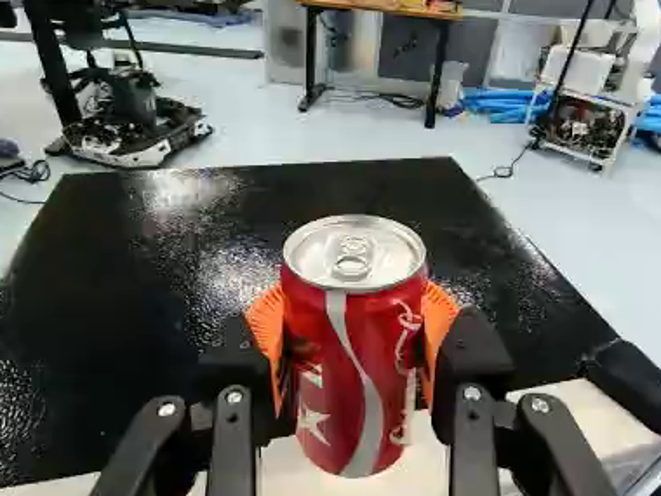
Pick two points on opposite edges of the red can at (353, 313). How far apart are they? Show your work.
Actual size ~ 11.7 cm
Edge pixels: (353, 216), (353, 475)
Size in the image = 475 - 216 = 259 px
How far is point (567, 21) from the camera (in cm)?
238.4
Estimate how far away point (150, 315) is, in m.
0.299
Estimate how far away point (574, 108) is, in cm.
251.8
